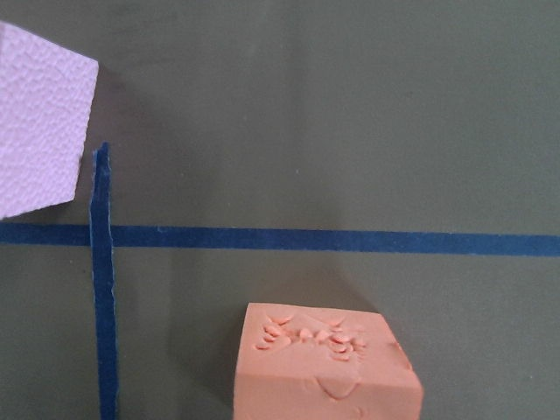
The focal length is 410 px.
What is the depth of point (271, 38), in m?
0.168
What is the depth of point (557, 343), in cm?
19.0
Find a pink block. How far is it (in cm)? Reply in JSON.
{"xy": [47, 80], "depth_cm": 13.5}
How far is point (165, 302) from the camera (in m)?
0.185
